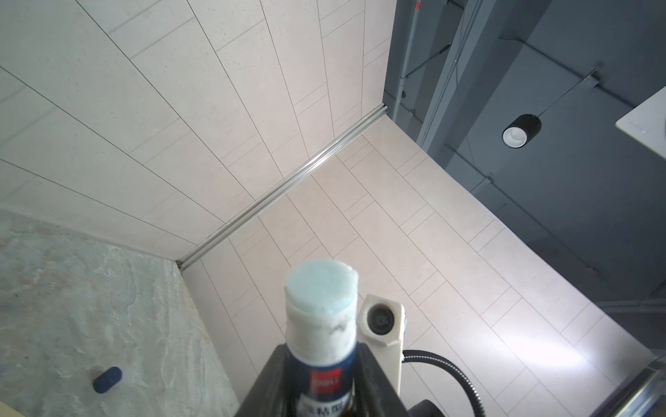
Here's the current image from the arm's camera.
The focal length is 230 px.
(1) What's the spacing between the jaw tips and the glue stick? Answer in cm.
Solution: 3.2
